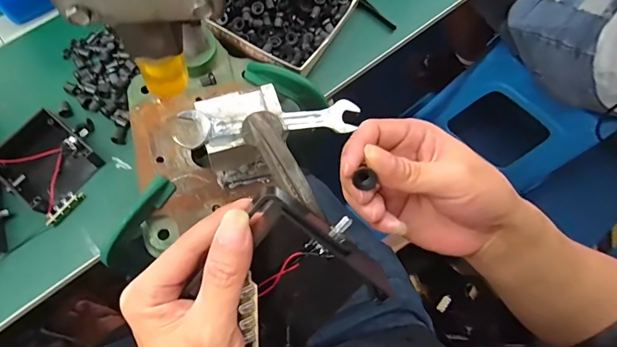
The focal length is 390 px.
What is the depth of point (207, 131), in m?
0.34
